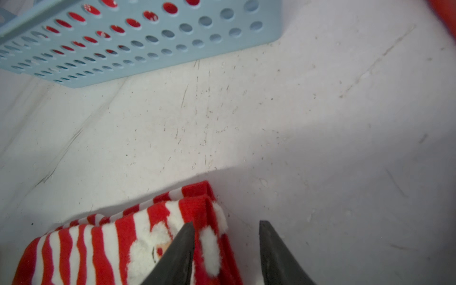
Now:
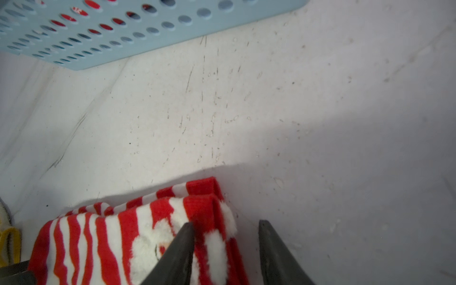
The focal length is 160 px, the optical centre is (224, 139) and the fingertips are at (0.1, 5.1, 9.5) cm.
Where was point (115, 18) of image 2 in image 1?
[120, 45]
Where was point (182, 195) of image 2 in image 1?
[178, 198]
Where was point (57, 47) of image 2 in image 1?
[60, 67]
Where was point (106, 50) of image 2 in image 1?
[107, 70]
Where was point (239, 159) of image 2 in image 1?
[229, 164]
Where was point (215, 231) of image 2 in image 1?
[207, 227]
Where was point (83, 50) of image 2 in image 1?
[84, 71]
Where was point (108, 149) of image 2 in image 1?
[104, 162]
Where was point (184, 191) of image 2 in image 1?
[179, 194]
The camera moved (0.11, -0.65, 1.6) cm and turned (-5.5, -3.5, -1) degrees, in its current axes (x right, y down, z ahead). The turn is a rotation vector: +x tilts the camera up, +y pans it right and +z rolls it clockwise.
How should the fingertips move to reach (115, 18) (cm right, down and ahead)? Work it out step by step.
In image 1: (120, 45)
Lens distortion: small
Without the rotation = (120, 45) rotated by (5.5, 3.5, 1) degrees = (129, 25)
Parallax in x = 129 - 115 = 14 px
Pixels from centre = 129 - 224 = -95 px
Depth = (focal length × move right - pixels from centre × move ahead) / parallax = (160 × 0.11 - (-95) × 1.6) / 14 = (17.6 - (-152)) / 14 = 169.6 / 14 = 12.1 cm
Right of the camera ≈ -8.3 cm
Down from the camera ≈ -8.5 cm
From the fingertips = (right, down, depth) - fingertips = (-8.3, -8.5, 12.1) - (0.1, 5.1, 9.5) = (-8.4, -13.6, 2.6) cm
Is that point where the fingertips would close? no
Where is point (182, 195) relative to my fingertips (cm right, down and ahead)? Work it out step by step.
In image 1: (178, 198)
Lens distortion: small, but non-square pixels can throw off triangulation
Depth ≈ 11.1 cm
Right of the camera ≈ -2.9 cm
Down from the camera ≈ 3.6 cm
From the fingertips = (right, down, depth) - fingertips = (-2.9, 3.6, 11.1) - (0.1, 5.1, 9.5) = (-3.0, -1.5, 1.6) cm
Is that point where the fingertips would close? no
